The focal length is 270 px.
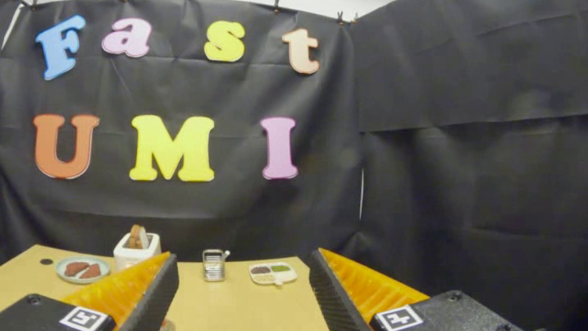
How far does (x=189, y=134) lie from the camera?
100.8 centimetres

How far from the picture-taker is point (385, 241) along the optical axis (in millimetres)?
1195

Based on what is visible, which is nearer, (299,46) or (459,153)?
(459,153)

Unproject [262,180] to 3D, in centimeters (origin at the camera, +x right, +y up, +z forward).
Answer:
(-12.9, -7.2, 112.2)

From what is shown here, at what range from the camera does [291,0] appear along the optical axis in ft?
4.15

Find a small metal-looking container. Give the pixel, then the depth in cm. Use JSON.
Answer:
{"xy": [213, 264], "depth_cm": 80.8}

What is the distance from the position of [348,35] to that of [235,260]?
145.5cm

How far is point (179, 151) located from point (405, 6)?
1292 millimetres

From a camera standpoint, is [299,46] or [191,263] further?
[299,46]

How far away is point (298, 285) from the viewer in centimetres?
82.2

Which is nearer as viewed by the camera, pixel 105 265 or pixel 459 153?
pixel 105 265

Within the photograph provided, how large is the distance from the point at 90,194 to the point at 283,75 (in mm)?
1035

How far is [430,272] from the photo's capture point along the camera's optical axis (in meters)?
0.95

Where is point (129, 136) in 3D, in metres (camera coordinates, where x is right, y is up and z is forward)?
(-0.636, 0.125, 0.905)

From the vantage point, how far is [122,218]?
2.865 feet

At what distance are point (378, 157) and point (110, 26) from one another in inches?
57.55

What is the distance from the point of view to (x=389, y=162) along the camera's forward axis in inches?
47.16

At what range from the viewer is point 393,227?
3.815 feet
